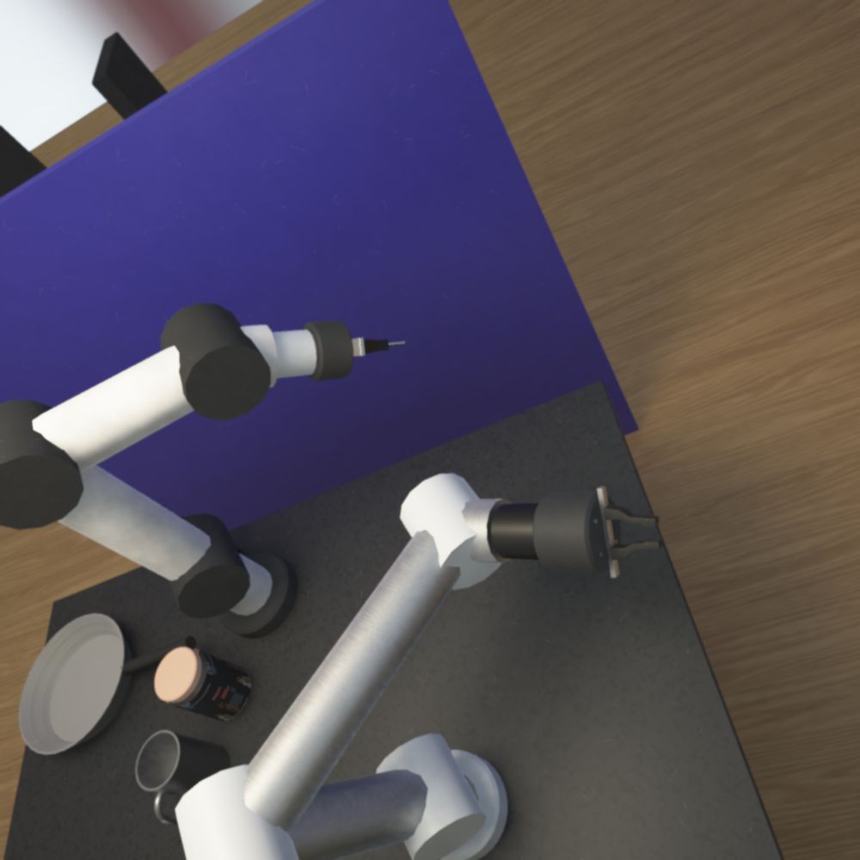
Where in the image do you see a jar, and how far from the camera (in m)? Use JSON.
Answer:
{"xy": [202, 684], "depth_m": 1.056}

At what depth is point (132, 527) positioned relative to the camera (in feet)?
3.147

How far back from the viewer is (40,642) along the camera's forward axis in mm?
2404

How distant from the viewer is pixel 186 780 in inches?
40.19

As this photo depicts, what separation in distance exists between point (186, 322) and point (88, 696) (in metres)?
0.779

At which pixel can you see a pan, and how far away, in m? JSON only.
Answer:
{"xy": [80, 683], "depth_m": 1.318}

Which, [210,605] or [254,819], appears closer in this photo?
[254,819]

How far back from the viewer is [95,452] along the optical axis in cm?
87.1

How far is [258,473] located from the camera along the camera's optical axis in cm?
173.6

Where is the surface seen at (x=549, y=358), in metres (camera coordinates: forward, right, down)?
(1.551, 0.257, -0.154)

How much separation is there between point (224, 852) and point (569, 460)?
0.689m

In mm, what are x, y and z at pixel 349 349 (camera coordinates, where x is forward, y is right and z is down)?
(986, -109, -109)

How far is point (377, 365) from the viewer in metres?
1.498

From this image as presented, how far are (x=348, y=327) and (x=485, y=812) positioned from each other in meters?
0.876

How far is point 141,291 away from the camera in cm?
126.6

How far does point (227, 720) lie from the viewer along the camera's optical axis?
1.131 metres

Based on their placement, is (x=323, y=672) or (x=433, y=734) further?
(x=433, y=734)

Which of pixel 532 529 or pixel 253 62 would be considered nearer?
pixel 532 529

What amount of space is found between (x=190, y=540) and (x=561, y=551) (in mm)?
573
